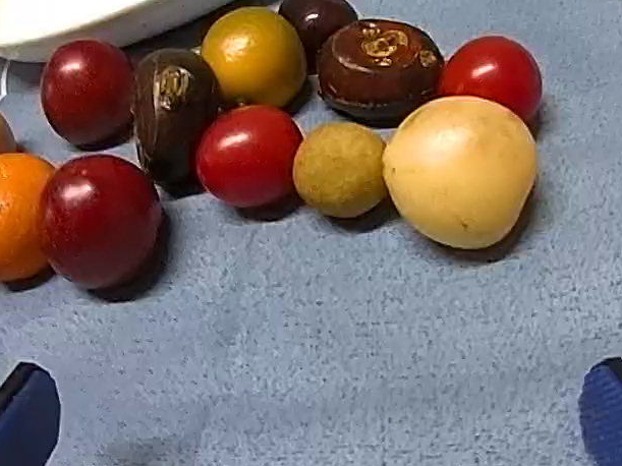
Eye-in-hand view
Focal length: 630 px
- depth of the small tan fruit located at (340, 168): 164 mm
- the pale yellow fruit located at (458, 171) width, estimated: 37 mm
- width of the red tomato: 29 mm
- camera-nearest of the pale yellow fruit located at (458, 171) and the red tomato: The pale yellow fruit
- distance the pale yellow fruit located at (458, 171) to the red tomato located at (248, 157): 62 mm
